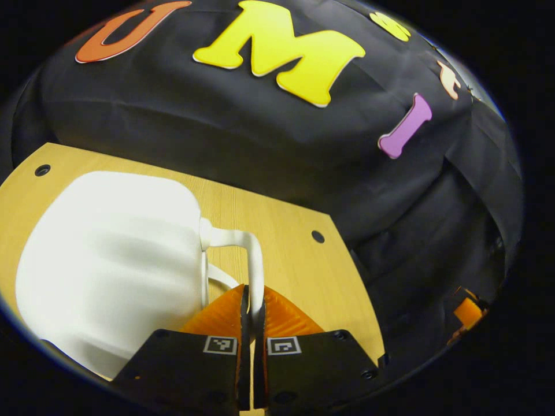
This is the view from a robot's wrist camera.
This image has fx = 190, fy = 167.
the spot at pixel column 282, row 257 camera distance: 45 centimetres
depth of the spot at pixel column 314, row 112: 38 centimetres
the spot at pixel column 390, row 294 distance from viewpoint: 75 centimetres
the spot at pixel column 282, row 257–the spot at pixel column 385, row 288 distance: 75 centimetres
the spot at pixel column 366, row 101 distance to camera: 36 centimetres
